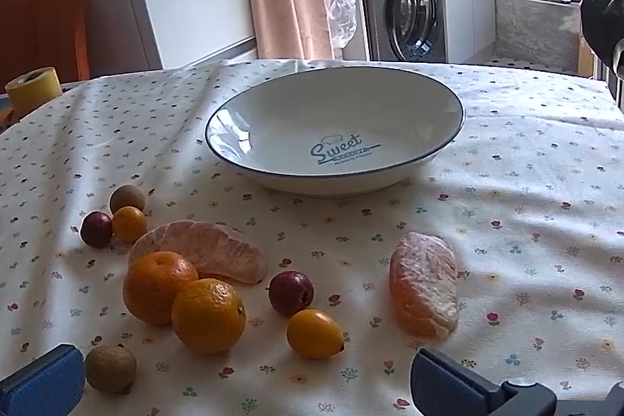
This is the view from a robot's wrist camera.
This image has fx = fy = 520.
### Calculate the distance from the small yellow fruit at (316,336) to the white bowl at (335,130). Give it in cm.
approx 24.4cm

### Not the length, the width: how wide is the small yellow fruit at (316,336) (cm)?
Probably around 2.8cm.

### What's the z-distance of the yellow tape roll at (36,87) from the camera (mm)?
679mm.

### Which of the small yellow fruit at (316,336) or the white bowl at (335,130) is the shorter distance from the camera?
The small yellow fruit, I think.

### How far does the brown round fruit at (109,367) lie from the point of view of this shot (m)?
Approximately 0.251m.

